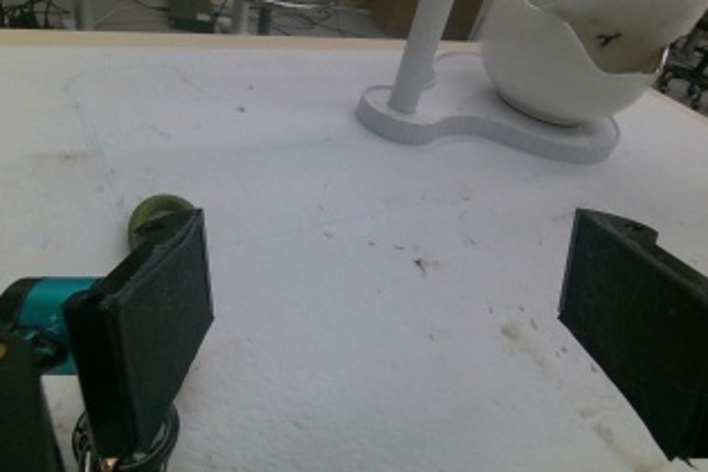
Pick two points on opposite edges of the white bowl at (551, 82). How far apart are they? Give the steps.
Real span ≈ 12.1 cm
Opposite edges: (487, 16), (629, 102)
Span in the image = sqrt((629 - 487)^2 + (102 - 16)^2) = 166 px
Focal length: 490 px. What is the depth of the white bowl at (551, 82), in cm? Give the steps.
Depth = focal length * real span / span in the image = 490 * 12.1 / 166 = 35.7 cm
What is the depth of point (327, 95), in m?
0.352
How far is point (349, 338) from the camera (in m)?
0.191
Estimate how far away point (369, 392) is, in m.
0.174
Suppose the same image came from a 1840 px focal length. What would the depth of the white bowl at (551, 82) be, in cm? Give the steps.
Depth = focal length * real span / span in the image = 1840 * 12.1 / 166 = 134.1 cm
